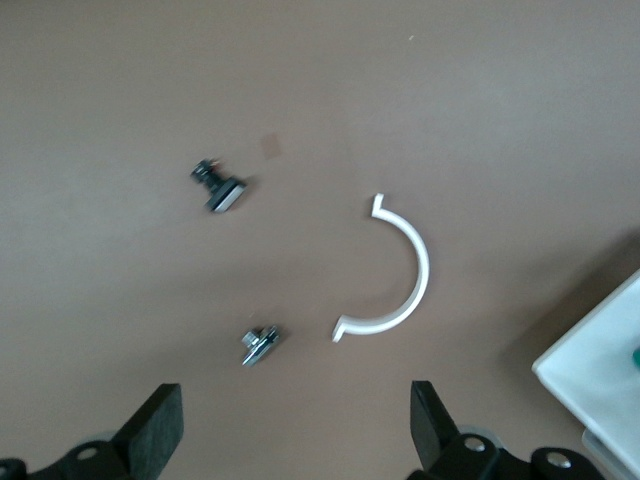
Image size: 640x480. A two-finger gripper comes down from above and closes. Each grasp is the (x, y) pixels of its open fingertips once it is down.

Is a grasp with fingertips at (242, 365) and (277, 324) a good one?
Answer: Yes

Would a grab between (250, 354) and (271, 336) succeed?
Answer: No

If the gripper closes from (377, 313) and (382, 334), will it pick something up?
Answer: Yes

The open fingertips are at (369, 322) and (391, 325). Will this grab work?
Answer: No

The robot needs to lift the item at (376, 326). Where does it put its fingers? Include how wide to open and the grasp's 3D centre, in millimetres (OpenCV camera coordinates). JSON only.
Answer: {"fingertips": [[407, 284], [430, 291]], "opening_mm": 32, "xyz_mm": [125, 57, 506]}

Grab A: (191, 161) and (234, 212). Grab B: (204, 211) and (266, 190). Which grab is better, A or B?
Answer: A

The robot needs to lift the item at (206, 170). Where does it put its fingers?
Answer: [[190, 161], [244, 205]]

